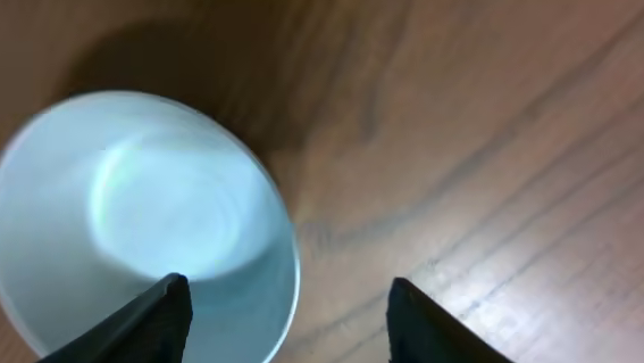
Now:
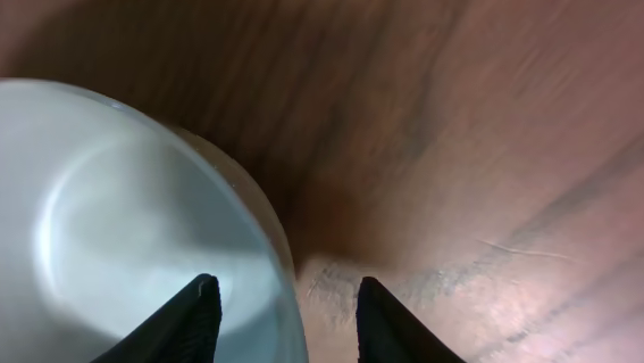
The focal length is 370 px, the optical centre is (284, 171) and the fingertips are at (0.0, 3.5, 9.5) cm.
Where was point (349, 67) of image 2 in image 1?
[322, 80]
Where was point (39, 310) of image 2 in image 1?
[89, 253]
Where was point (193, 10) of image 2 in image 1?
[213, 37]
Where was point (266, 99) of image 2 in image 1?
[266, 100]
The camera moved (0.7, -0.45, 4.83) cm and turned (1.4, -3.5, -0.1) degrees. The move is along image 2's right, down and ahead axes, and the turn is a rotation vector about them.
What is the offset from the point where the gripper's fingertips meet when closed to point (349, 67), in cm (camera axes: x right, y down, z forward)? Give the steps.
In image 1: (322, 80)
Lens distortion: small
With the camera's turn undone = (322, 80) rotated by (-1.4, 3.5, 0.1) degrees = (345, 89)
Disparity in y = 89 - 67 = 22 px
Pixels from centre = 89 - 171 = -82 px
Depth = (focal length × move down - pixels from centre × move ahead) / disparity = (370 × (-0.45) - (-82) × 4.83) / 22 = (-166.5 - (-396.06)) / 22 = 229.56 / 22 = 10.4 cm
Right of the camera = (x - centre x) × depth / focal length = (349 - 284) × 10.4 / 370 = 1.8 cm
Down from the camera = (y - centre y) × depth / focal length = (67 - 171) × 10.4 / 370 = -2.9 cm
Offset = (right, down, depth) - fingertips = (1.8, -2.9, 10.4) - (0.0, 3.5, 9.5) = (1.8, -6.4, 0.9) cm
Between the fingers? no
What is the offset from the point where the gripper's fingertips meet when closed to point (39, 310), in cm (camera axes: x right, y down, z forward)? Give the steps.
In image 1: (89, 253)
Lens distortion: small
With the camera's turn undone = (89, 253) rotated by (-1.4, 3.5, 0.1) degrees = (116, 260)
Disparity in x = 116 - 39 = 77 px
Pixels from centre = 116 - 284 = -168 px
Depth = (focal length × move right - pixels from centre × move ahead) / disparity = (370 × 0.7 - (-168) × 4.83) / 77 = (259 - (-811.44)) / 77 = 1070.44 / 77 = 13.9 cm
Right of the camera = (x - centre x) × depth / focal length = (39 - 284) × 13.9 / 370 = -9.2 cm
Down from the camera = (y - centre y) × depth / focal length = (310 - 171) × 13.9 / 370 = 5.2 cm
Offset = (right, down, depth) - fingertips = (-9.2, 5.2, 13.9) - (0.0, 3.5, 9.5) = (-9.2, 1.7, 4.4) cm
Between the fingers? no
